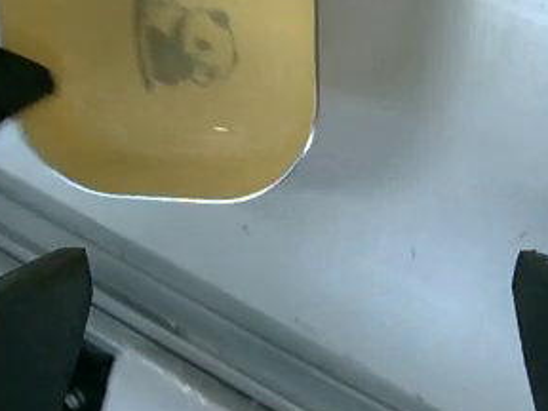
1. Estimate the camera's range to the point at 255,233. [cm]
43.9 centimetres.
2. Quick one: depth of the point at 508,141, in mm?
352 millimetres.
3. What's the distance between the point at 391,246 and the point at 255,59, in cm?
12.7 centimetres.
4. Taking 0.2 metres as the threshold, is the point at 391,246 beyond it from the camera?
Yes.
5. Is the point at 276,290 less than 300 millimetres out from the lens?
No.
